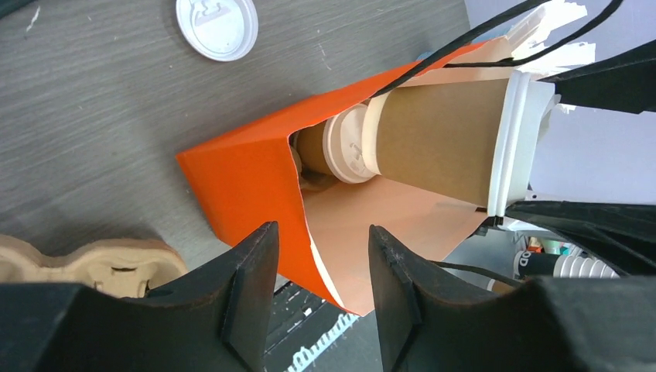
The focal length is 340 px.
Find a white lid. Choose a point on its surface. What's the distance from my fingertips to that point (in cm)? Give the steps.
Where the fingertips would meet: at (322, 228), depth ≈ 14.9 cm
White lid: at (217, 22), depth ≈ 38.1 cm
Ahead = object depth − fingertip depth = 38.1 − 14.9 = 23.2 cm
Right of the fingertips ≈ -12.4 cm
Down from the fingertips ≈ -20.7 cm
Total distance = √(ahead² + right² + down²) = √(23.2² + (-12.4)² + (-20.7)²) = 33.5 cm
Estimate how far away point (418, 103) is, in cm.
20.6
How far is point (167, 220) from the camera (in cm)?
37.0
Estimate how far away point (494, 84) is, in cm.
18.2
